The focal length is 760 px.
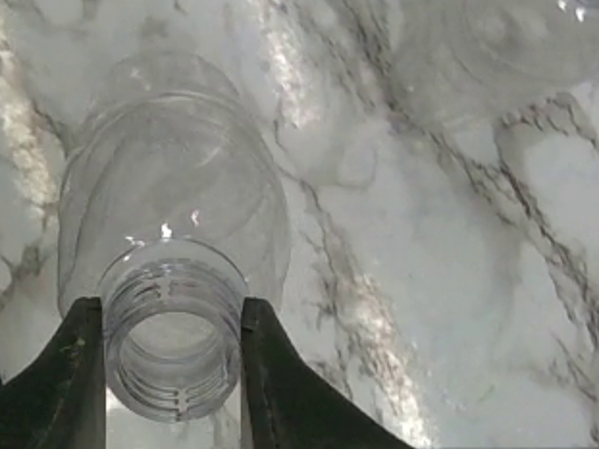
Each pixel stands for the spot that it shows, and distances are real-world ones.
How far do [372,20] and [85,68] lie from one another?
16.4cm

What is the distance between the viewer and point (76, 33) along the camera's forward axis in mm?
420

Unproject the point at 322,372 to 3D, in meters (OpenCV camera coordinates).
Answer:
(0.012, 0.082, 0.421)

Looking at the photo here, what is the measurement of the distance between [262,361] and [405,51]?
327 mm

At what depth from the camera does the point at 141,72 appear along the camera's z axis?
0.422 m

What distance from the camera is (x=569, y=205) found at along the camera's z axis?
1.419ft

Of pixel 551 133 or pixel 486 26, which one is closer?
pixel 486 26

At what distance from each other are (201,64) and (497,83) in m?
0.182

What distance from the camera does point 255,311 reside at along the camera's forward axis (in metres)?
0.136

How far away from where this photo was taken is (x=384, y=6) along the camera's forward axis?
431 mm

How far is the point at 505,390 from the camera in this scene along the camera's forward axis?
0.427 metres

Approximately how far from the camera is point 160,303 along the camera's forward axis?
13.8 centimetres

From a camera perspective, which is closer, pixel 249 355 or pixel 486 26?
pixel 249 355

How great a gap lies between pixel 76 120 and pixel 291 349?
337 mm

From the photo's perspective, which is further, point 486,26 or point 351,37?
point 351,37

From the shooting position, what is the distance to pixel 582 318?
431 millimetres

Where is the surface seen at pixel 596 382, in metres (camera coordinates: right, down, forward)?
(0.160, 0.086, 0.430)
